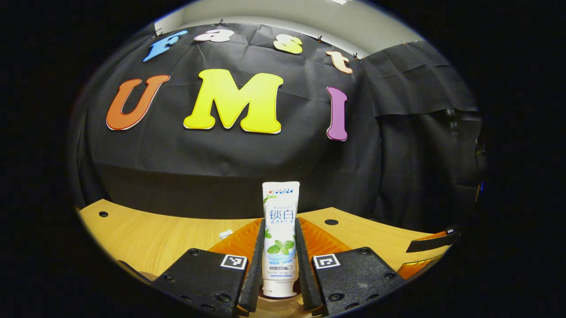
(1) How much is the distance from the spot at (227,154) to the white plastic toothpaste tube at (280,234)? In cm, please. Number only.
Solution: 36.9
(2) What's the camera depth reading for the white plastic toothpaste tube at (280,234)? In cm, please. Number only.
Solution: 10.5
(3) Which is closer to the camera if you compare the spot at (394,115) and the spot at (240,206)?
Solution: spot at (240,206)
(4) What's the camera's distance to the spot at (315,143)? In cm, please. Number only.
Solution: 55.1
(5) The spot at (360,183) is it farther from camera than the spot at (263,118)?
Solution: Yep
